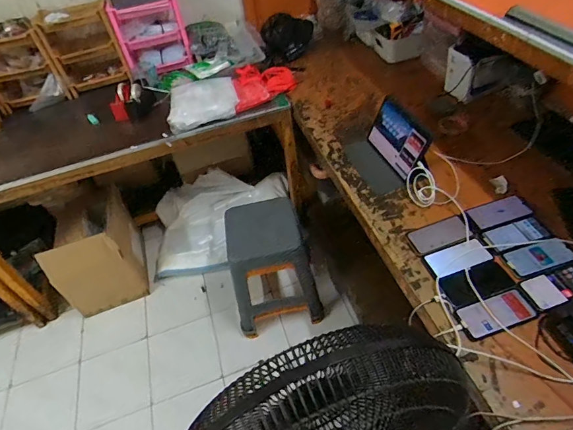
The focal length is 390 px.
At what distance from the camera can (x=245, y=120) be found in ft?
5.455

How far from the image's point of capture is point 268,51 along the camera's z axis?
1891mm

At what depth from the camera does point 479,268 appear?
96.2 centimetres

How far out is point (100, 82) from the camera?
1861mm

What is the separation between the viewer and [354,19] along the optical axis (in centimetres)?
189.7

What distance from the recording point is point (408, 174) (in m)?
1.159

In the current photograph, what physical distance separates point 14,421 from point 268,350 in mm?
1122

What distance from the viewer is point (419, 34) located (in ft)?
4.987

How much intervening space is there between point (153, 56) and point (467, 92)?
1473 millimetres

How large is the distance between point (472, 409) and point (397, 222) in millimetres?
489

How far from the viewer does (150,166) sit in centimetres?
217.7

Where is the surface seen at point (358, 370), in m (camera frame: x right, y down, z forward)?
(0.135, 0.284, 0.742)

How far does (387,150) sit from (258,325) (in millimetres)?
1010

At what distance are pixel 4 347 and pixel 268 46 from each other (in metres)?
1.953

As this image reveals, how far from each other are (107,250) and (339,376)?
1413mm

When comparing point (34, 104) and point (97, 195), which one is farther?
point (97, 195)

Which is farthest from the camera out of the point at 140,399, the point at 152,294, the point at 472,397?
the point at 152,294

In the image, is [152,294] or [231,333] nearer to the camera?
[231,333]

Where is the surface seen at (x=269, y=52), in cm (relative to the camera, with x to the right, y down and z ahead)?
(-8.7, -82.7, 188.8)

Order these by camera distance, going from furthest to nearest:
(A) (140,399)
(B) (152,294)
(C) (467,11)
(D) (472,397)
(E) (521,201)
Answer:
(B) (152,294) > (A) (140,399) > (E) (521,201) > (C) (467,11) > (D) (472,397)

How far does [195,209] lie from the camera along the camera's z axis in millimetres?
2312

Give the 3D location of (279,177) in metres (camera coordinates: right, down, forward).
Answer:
(-0.037, -0.223, 2.200)
